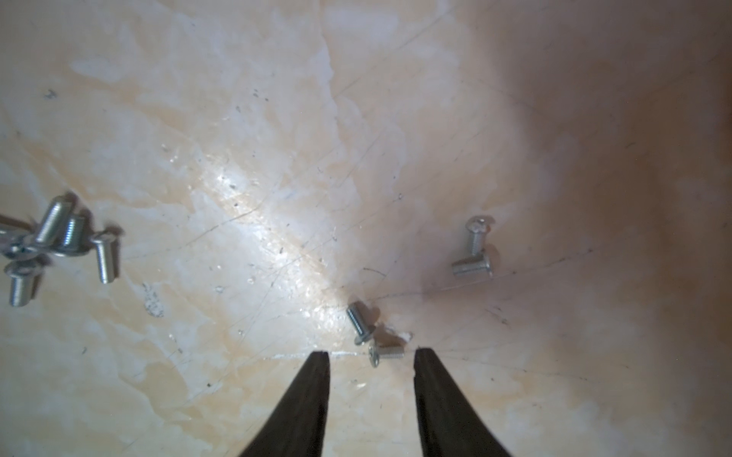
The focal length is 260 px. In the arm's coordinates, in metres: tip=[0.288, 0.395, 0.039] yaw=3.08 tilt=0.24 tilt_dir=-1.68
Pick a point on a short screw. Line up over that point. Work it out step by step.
Short screw: at (103, 238)
Going straight down, the gripper lands at: (368, 329)
Gap right in the image ≈ -0.112 m
Gap up in the image ≈ 0.040 m
Image right, in the arm's axes = (cos(yaw), sin(yaw)) = (cos(3.08), sin(3.08)) = (-0.998, 0.062)
Image up, in the arm's axes = (-sin(yaw), cos(yaw)) = (-0.062, -0.998)
Move = gap right × image right + gap up × image up = -0.112 × (-0.998, 0.062) + 0.040 × (-0.062, -0.998) = (0.109, -0.047) m
New position = tip + move = (0.288, 0.395) + (0.109, -0.047) = (0.397, 0.348) m
Distance to move = √(0.109² + (-0.047)²) = 0.119 m
Lined up before moving (within 0.02 m)? 0.119 ≥ 0.02, so no
